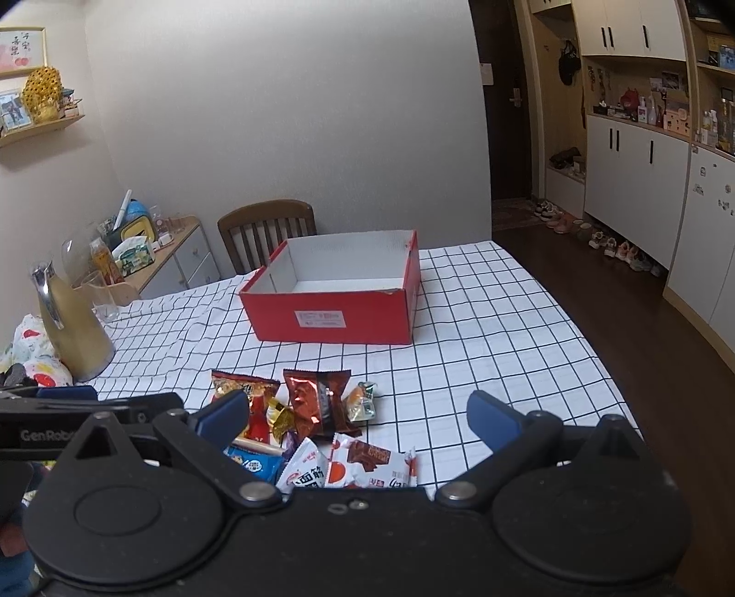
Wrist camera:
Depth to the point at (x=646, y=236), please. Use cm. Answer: 157.8 cm
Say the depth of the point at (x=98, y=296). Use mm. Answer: 799 mm
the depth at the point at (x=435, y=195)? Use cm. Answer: 138.5 cm
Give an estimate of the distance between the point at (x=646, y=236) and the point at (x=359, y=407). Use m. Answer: 2.258 m
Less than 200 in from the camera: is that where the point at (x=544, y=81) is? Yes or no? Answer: Yes
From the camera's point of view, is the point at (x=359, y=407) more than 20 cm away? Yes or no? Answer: Yes
